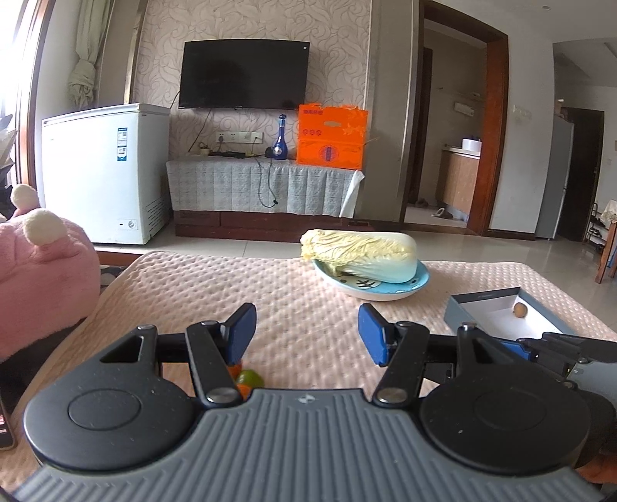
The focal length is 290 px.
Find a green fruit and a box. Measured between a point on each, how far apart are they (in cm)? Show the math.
Green fruit: pixel (249, 377), depth ≈ 24.8 cm
Box: pixel (331, 133), depth ≈ 165.2 cm
Gap in the image plane ≈ 80.7 cm
Depth gap = 165.2 − 24.8 = 140.4 cm
Distance = √(gap in the image plane² + depth gap²) = √(80.7² + 140.4²) = 161.9 cm
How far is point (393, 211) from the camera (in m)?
2.29
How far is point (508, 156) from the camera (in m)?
2.21
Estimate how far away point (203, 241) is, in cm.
178.2
